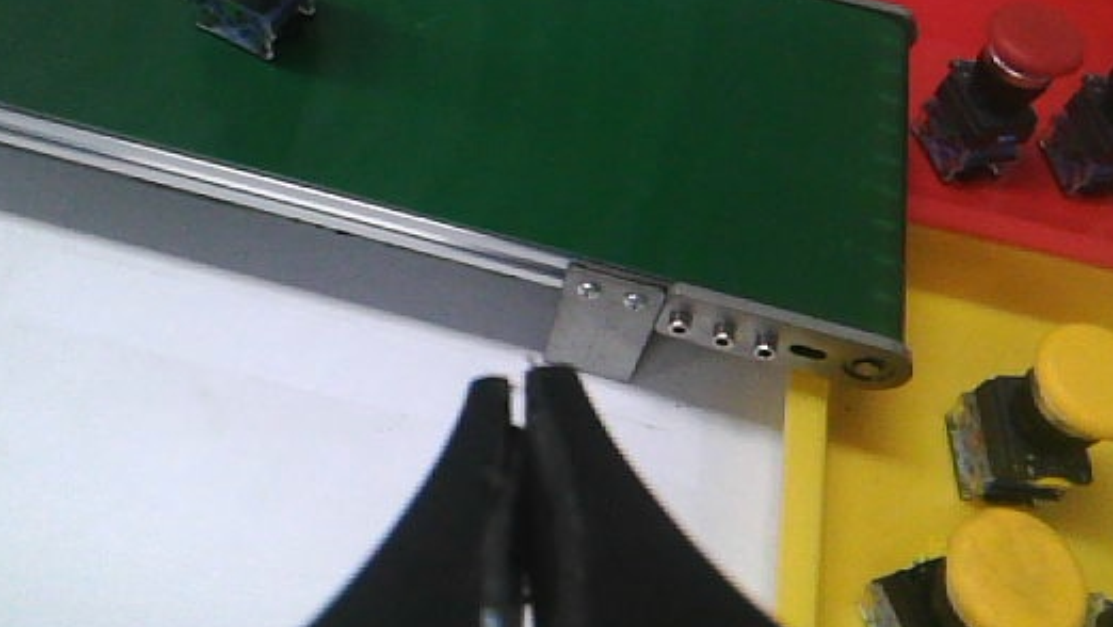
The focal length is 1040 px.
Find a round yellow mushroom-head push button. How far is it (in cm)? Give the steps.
Position in the image: (1097, 384)
Edge pixels: (1095, 327), (1095, 440)
Span in the image = 440 - 327 = 113 px
Real span ≈ 3.6 cm
Distance from the camera = focal length × real span / span in the image = 1040 × 3.6 / 113 = 33.1 cm
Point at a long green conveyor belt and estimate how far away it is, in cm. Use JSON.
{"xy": [499, 84], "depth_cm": 38.4}
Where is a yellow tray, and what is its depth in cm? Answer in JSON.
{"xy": [986, 299], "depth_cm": 42.5}
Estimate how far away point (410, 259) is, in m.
0.420
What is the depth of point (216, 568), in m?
0.344
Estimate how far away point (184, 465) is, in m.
0.362
